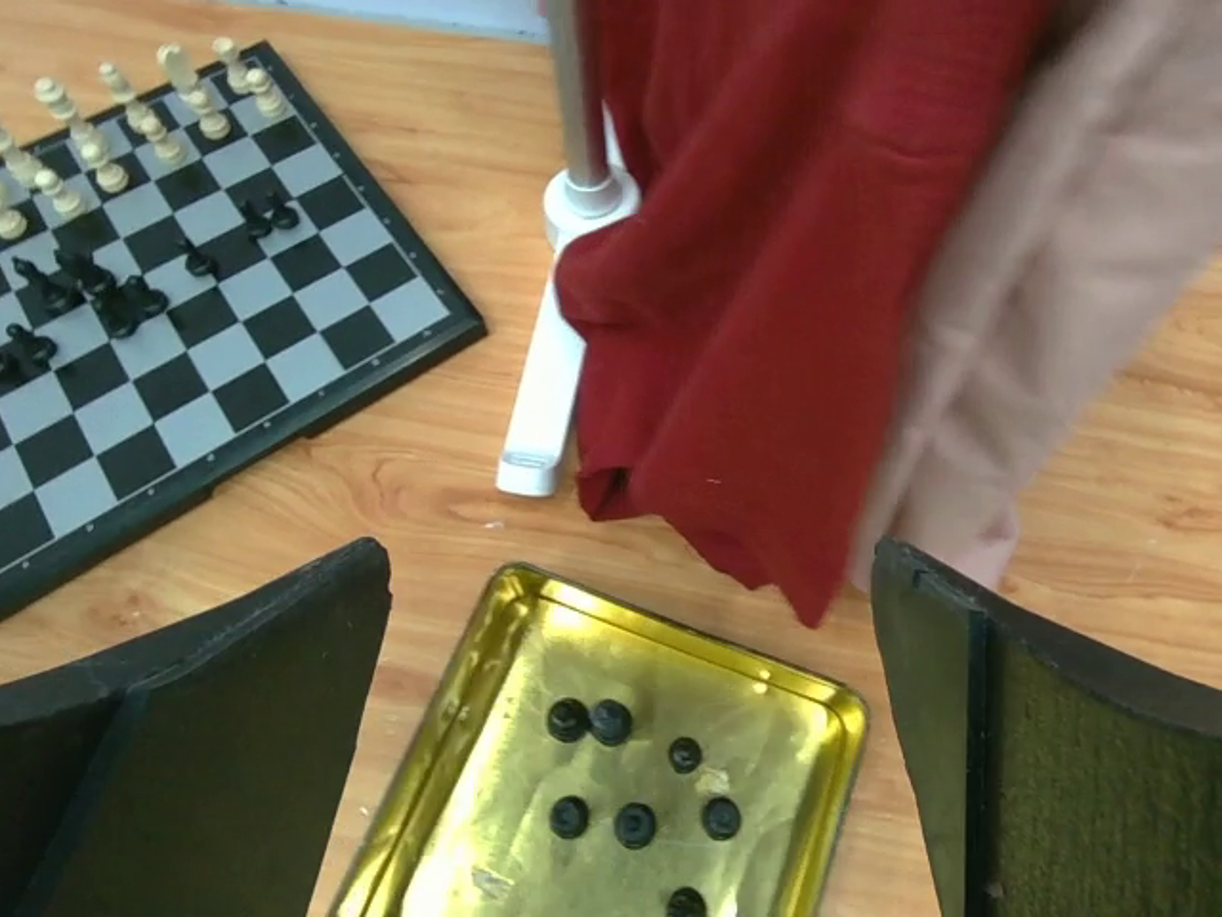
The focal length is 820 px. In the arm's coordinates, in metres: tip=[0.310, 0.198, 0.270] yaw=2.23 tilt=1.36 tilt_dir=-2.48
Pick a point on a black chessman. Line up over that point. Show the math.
Black chessman: at (283, 214)
Where the gripper would land: (643, 758)
Offset right in the picture ≈ -0.214 m
Offset up in the picture ≈ 0.292 m
Picture right, in the arm's axes = (cos(yaw), sin(yaw)) = (cos(2.23), sin(2.23)) = (-0.612, 0.790)
Picture up, in the arm's axes = (-sin(yaw), cos(yaw)) = (-0.790, -0.612)
Move = offset right · picture right + offset up · picture up = -0.214 · (-0.612, 0.790) + 0.292 · (-0.790, -0.612) = (-0.100, -0.348) m
New position = tip + move = (0.310, 0.198) + (-0.100, -0.348) = (0.210, -0.150) m
Distance to move = √((-0.100)² + (-0.348)²) = 0.362 m
Lined up before moving (within 0.02 m)? 0.362 ≥ 0.02, so no
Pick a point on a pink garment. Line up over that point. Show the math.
Pink garment: at (1182, 85)
Where the gripper would land: (643, 758)
Offset right in the picture ≈ 0.103 m
Offset up in the picture ≈ 0.081 m
Picture right, in the arm's axes = (cos(yaw), sin(yaw)) = (cos(2.23), sin(2.23)) = (-0.612, 0.790)
Picture up, in the arm's axes = (-sin(yaw), cos(yaw)) = (-0.790, -0.612)
Move = offset right · picture right + offset up · picture up = 0.103 · (-0.612, 0.790) + 0.081 · (-0.790, -0.612) = (-0.127, 0.032) m
New position = tip + move = (0.310, 0.198) + (-0.127, 0.032) = (0.183, 0.230) m
Distance to move = √((-0.127)² + 0.032²) = 0.131 m
Lined up before moving (within 0.02 m)? 0.131 ≥ 0.02, so no
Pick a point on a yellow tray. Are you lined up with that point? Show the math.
Yellow tray: at (463, 854)
Where the gripper would land: (643, 758)
Offset right in the picture ≈ -0.078 m
Offset up in the picture ≈ -0.040 m
Picture right, in the arm's axes = (cos(yaw), sin(yaw)) = (cos(2.23), sin(2.23)) = (-0.612, 0.790)
Picture up, in the arm's axes = (-sin(yaw), cos(yaw)) = (-0.790, -0.612)
Move = offset right · picture right + offset up · picture up = -0.078 · (-0.612, 0.790) + (-0.040) · (-0.790, -0.612) = (0.079, -0.037) m
New position = tip + move = (0.310, 0.198) + (0.079, -0.037) = (0.389, 0.161) m
Distance to move = √(0.079² + (-0.037)²) = 0.087 m
Lined up (within 0.02 m)? 0.087 ≥ 0.02, so no
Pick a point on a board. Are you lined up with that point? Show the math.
Board: at (63, 459)
Where the gripper would land: (643, 758)
Offset right in the picture ≈ -0.297 m
Offset up in the picture ≈ 0.138 m
Picture right, in the arm's axes = (cos(yaw), sin(yaw)) = (cos(2.23), sin(2.23)) = (-0.612, 0.790)
Picture up, in the arm's axes = (-sin(yaw), cos(yaw)) = (-0.790, -0.612)
Move = offset right · picture right + offset up · picture up = -0.297 · (-0.612, 0.790) + 0.138 · (-0.790, -0.612) = (0.073, -0.319) m
New position = tip + move = (0.310, 0.198) + (0.073, -0.319) = (0.383, -0.121) m
Distance to move = √(0.073² + (-0.319)²) = 0.327 m
Lined up (within 0.02 m)? 0.327 ≥ 0.02, so no
